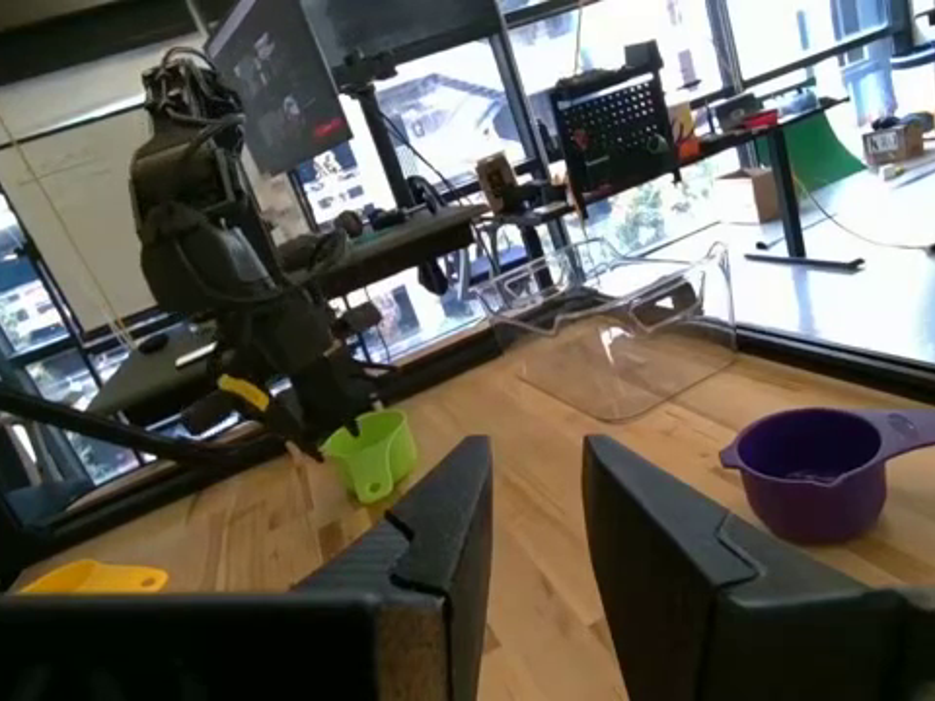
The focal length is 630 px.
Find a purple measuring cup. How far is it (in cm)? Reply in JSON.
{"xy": [811, 456], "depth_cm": 36.5}
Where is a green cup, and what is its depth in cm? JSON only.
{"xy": [374, 458], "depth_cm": 54.2}
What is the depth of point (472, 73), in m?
3.505
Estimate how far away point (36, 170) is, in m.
2.644
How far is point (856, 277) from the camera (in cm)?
287.8
